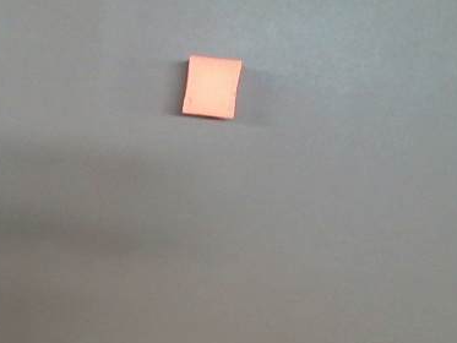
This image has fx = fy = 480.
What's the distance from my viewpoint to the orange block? 22.1 inches
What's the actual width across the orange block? 2.3 inches
